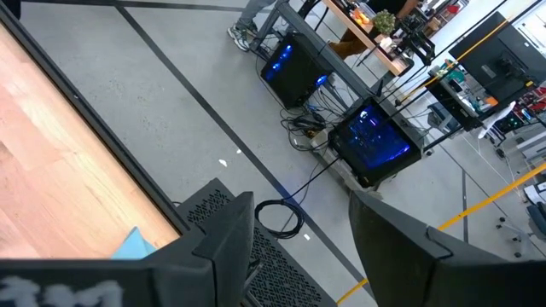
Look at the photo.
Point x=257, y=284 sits 80.7 cm from the camera.
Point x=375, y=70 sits 307.0 cm from the camera.
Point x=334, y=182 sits 239.0 cm from the camera.
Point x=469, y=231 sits 321.9 cm from the camera.
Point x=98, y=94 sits 156.9 cm from the camera.
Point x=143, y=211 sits 46.0 cm from the camera.
